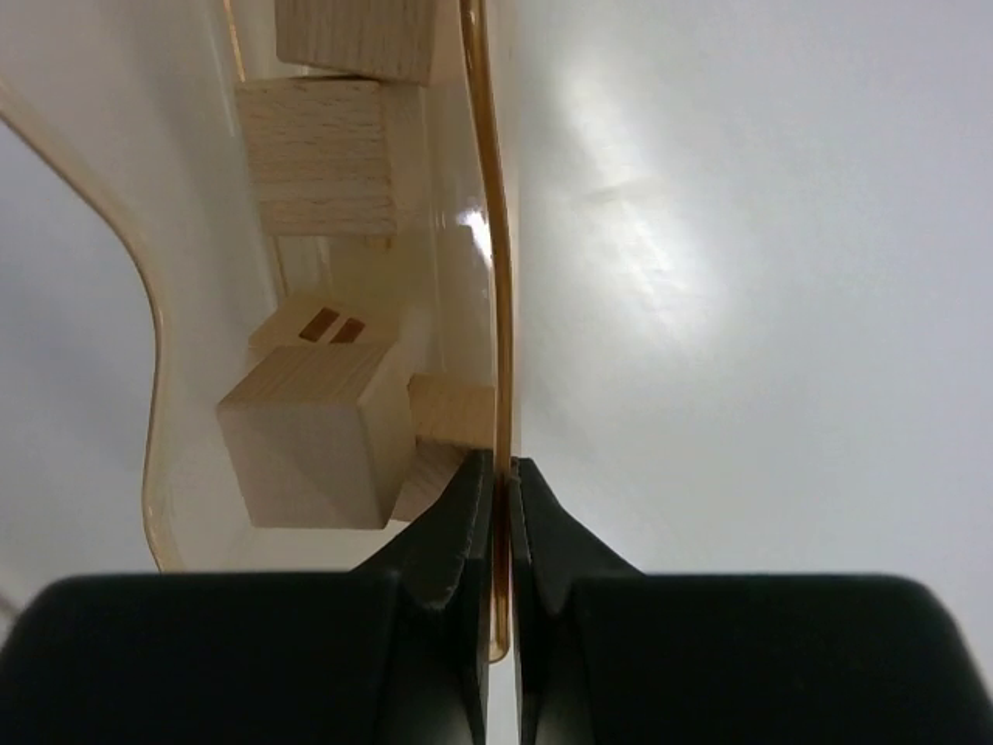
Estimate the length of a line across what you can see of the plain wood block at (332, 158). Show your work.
Actual size ≈ 3.2 cm
Edge pixels: (332, 78), (332, 235)
Size in pixels = 235 − 78 = 157 px
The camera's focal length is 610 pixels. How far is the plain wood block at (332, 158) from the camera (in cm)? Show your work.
Depth = focal length × actual size ÷ size in pixels = 610 × 3.2 ÷ 157 = 12.4 cm
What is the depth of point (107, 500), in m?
0.214
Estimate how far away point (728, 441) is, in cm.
20.7
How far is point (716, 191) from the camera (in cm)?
16.9
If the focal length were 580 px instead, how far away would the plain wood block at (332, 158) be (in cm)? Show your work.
Depth = focal length × actual size ÷ size in pixels = 580 × 3.2 ÷ 157 = 11.8 cm
